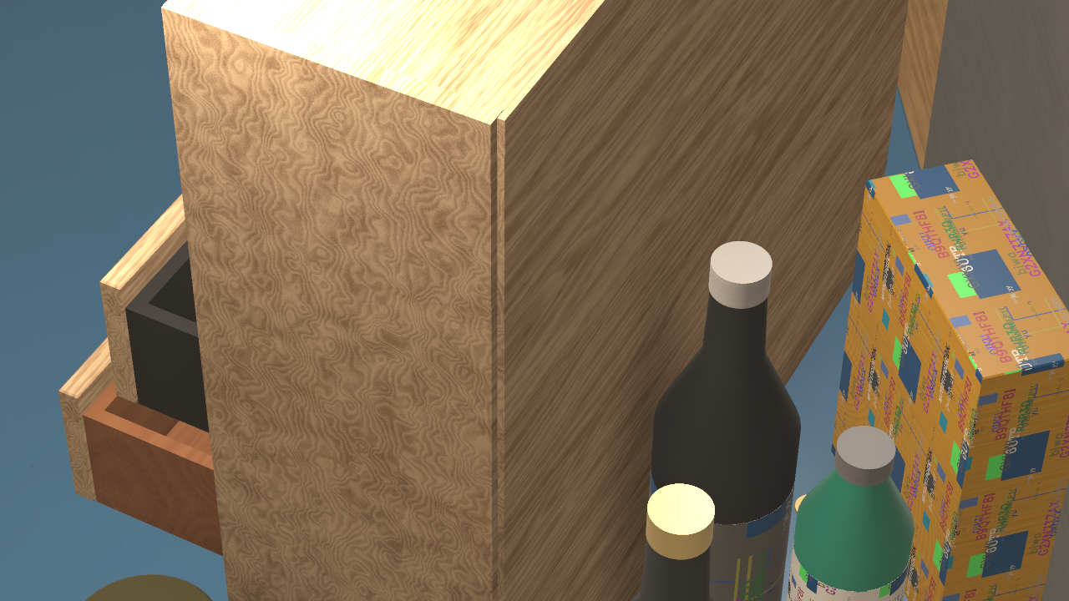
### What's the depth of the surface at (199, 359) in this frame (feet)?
4.3

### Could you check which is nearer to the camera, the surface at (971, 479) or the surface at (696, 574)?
surface at (696, 574)

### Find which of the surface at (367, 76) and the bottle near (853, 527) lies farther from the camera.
bottle near (853, 527)

